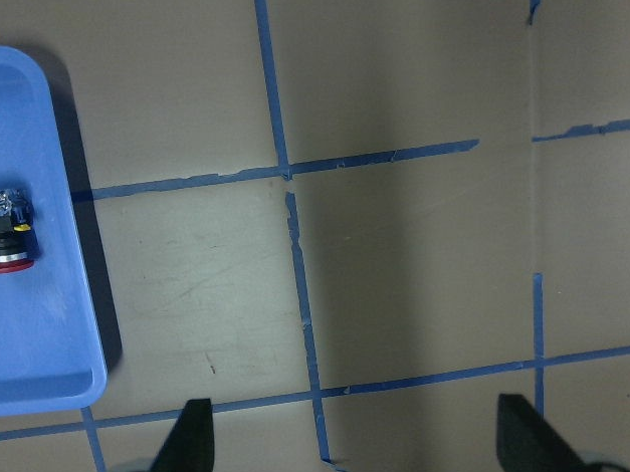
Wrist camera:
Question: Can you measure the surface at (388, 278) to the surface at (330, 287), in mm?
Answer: 60 mm

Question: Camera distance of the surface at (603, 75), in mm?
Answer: 436 mm

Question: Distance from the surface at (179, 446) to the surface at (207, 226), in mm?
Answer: 347 mm

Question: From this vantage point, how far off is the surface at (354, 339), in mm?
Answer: 484 mm

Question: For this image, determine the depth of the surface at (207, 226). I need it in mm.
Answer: 450 mm

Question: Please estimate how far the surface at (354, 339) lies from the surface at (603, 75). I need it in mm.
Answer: 349 mm

